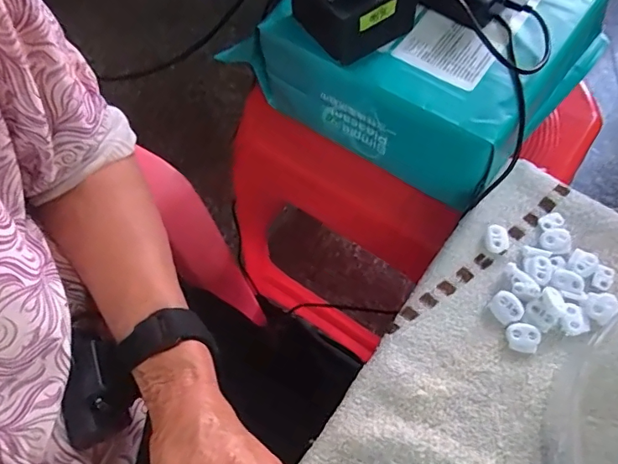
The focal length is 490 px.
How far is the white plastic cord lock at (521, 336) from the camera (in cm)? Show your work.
Opposite edges: (504, 335), (541, 335)
Real size ~ 2.5 cm
Size in pixels = 541 - 504 = 37 px
Depth = focal length * real size / size in pixels = 490 * 2.5 / 37 = 33.1 cm
